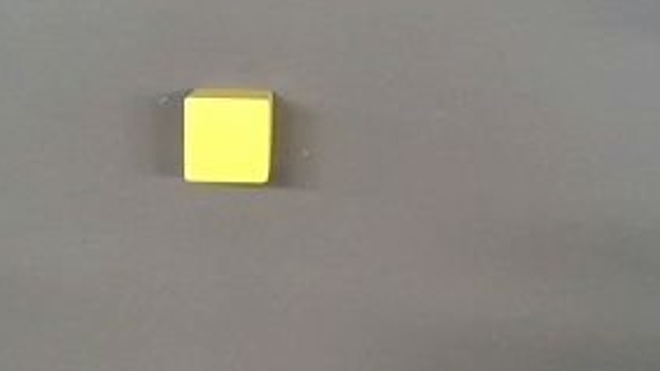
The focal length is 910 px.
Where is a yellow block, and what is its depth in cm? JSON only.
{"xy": [227, 122], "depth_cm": 52.4}
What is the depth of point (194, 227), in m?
0.586
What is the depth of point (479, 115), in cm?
56.6
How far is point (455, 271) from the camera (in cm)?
58.5
